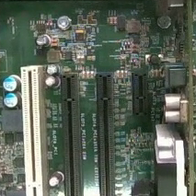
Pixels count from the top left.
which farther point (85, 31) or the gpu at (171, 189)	point (85, 31)
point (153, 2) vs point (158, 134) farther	point (153, 2)
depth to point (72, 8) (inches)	8.5
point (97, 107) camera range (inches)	8.7
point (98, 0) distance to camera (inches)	8.4
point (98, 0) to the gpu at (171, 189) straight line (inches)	4.7
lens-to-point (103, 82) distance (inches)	8.6
